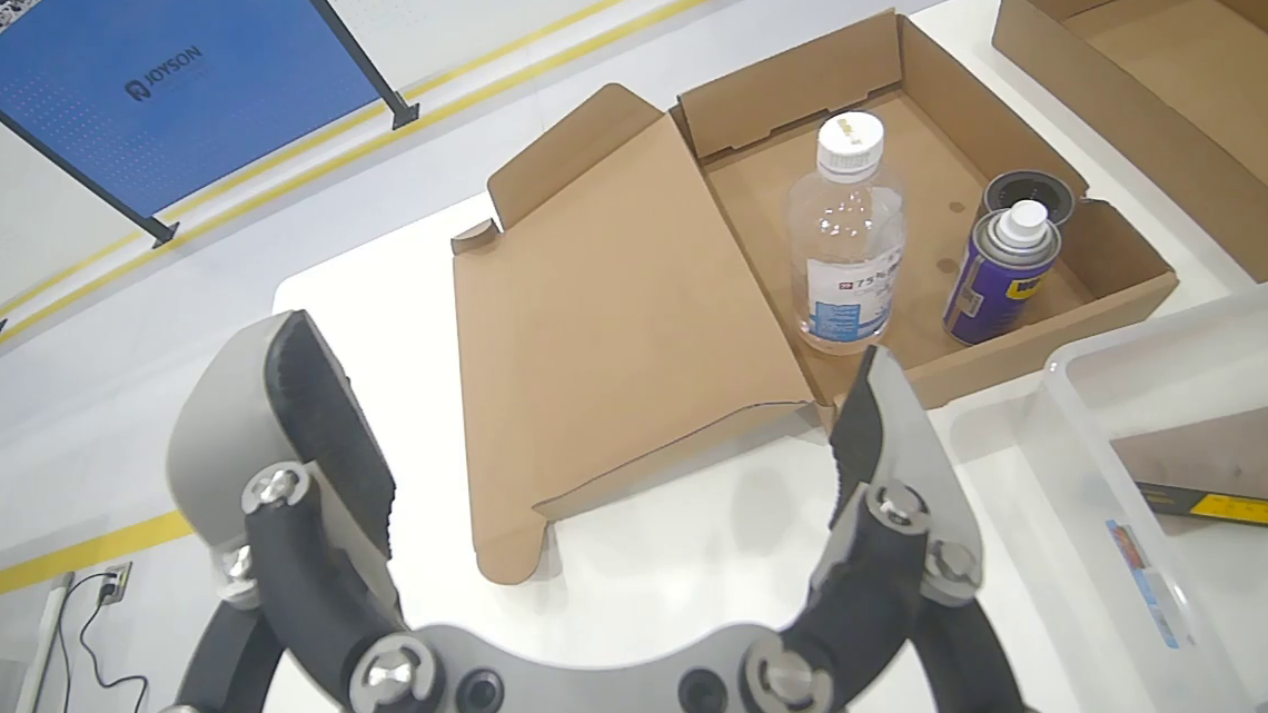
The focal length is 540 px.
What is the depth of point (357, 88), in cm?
235.2
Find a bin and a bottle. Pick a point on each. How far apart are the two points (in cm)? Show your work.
Bin: at (1102, 487), depth ≈ 22.6 cm
Bottle: at (847, 244), depth ≈ 28.9 cm
Difference in the image plane ≈ 14.8 cm
Depth difference = 28.9 - 22.6 = 6.3 cm
Straight-line distance = √(difference in the image plane² + depth difference²) = √(14.8² + 6.3²) = 16.1 cm
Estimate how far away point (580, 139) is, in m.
0.51
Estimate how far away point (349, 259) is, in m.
0.64
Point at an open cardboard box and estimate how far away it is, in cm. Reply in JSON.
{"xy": [602, 288], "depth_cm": 44.4}
